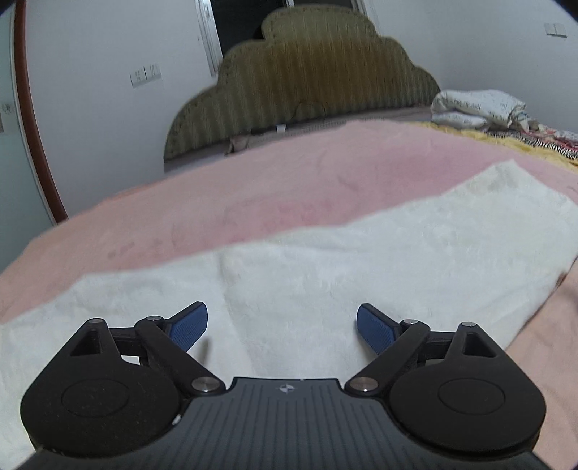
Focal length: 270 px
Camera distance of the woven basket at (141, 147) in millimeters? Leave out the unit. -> no woven basket visible
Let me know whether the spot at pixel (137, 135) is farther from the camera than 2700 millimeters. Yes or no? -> no
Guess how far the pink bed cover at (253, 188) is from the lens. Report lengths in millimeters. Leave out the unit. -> 416
